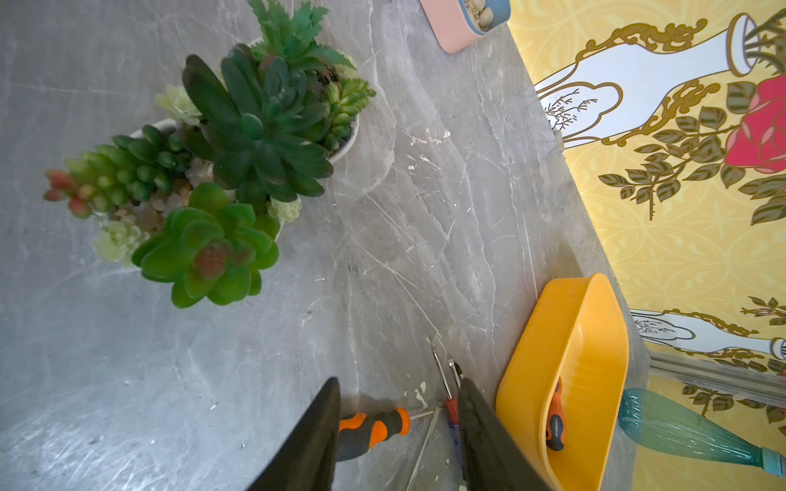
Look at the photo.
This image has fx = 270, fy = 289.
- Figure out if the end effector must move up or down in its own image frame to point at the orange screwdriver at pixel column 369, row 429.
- down
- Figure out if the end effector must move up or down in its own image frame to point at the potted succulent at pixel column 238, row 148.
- up
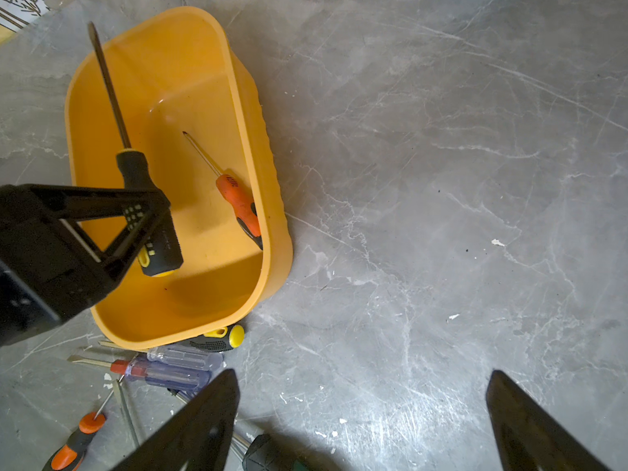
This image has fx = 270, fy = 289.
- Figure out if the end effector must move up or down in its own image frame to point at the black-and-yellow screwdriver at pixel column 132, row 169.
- up
